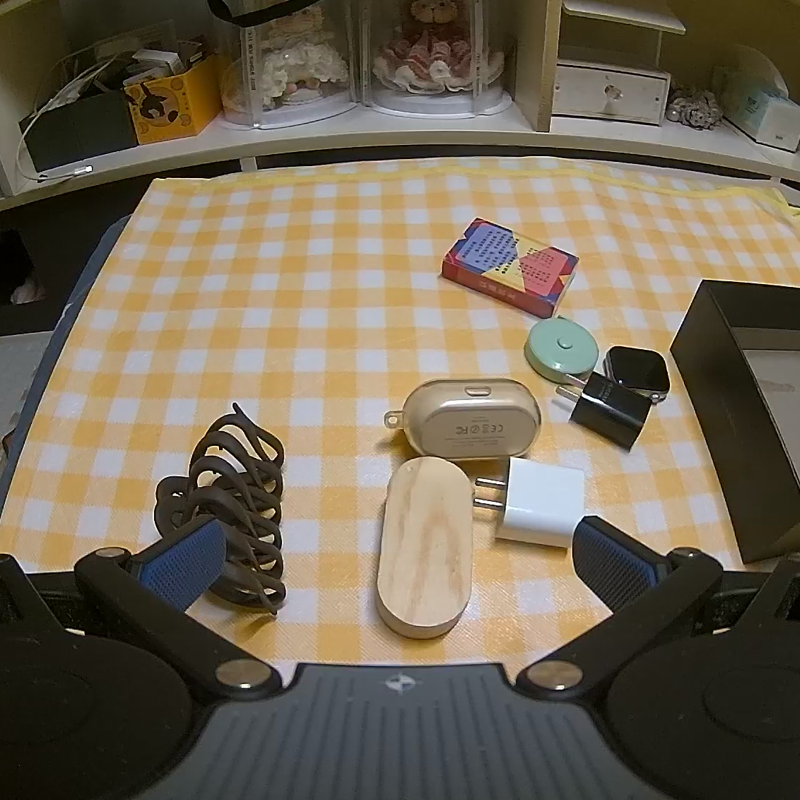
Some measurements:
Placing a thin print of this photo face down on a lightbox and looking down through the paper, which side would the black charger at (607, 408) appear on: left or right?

Left.

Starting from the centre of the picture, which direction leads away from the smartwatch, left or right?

Left.

